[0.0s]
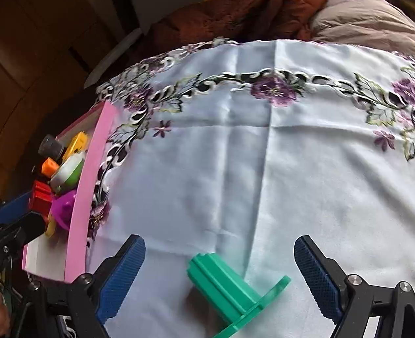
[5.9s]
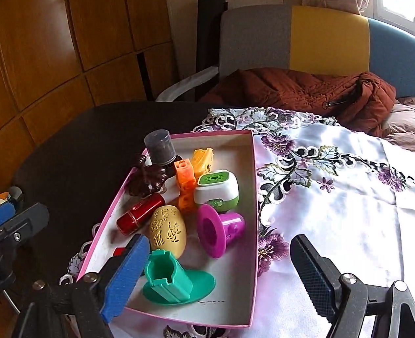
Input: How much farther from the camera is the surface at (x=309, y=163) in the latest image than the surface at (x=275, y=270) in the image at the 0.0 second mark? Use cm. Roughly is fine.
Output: 17 cm
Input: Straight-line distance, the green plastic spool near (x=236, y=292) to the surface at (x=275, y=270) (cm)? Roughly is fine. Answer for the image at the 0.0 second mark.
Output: around 5 cm
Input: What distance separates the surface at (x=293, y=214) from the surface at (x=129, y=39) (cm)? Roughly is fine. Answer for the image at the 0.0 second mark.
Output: around 105 cm
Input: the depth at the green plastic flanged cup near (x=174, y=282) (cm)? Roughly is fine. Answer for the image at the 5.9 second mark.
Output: around 14 cm
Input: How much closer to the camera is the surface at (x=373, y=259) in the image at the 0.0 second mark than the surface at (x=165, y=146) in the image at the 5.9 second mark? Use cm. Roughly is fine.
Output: 20 cm
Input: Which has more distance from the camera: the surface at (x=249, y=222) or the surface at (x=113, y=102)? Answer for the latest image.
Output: the surface at (x=113, y=102)
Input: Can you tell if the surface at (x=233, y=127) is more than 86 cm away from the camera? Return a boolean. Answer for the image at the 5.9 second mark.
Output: false
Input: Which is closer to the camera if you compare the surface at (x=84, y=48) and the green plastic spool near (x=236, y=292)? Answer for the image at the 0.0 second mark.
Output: the green plastic spool near (x=236, y=292)
